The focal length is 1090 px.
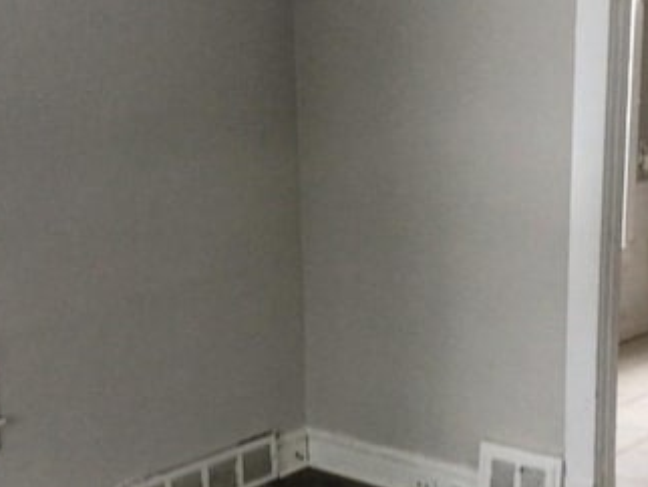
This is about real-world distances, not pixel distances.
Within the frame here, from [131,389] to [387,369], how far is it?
0.99 metres

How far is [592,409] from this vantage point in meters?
3.53

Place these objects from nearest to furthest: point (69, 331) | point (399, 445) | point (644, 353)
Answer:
1. point (69, 331)
2. point (399, 445)
3. point (644, 353)

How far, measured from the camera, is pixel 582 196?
11.3 ft

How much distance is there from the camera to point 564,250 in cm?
354

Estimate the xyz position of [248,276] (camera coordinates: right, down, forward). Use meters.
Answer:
(-0.28, 0.12, 4.05)

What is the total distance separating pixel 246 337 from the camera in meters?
4.07

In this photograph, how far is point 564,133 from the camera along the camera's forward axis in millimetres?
3487

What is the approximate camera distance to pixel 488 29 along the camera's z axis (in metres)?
3.62

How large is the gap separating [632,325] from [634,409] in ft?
4.49

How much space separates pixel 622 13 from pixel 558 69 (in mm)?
249

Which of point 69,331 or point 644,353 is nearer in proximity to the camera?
point 69,331

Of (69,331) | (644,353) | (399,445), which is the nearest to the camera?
(69,331)

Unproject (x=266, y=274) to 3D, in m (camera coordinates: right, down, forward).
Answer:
(-0.22, 0.12, 4.12)

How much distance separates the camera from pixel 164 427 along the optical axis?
12.4 ft

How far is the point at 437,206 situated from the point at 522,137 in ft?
1.34

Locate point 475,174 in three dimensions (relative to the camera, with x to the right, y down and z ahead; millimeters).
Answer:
(509, -231, 3726)

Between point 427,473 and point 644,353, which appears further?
point 644,353

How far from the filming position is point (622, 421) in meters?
4.87

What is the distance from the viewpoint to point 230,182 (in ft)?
12.9

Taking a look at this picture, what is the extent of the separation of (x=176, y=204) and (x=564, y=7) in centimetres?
141

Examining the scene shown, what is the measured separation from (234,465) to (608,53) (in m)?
1.96
